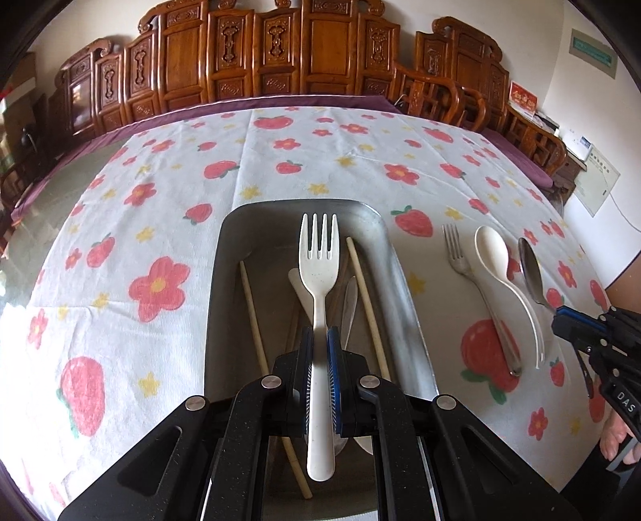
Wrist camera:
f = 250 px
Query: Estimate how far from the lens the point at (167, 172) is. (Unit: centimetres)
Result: 30.5
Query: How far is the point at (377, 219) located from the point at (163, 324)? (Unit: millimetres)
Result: 198
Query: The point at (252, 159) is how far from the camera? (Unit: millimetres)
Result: 327
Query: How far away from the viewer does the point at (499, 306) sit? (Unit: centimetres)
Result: 20.9
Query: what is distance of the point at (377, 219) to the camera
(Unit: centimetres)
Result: 18.7
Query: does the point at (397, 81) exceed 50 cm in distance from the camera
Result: Yep
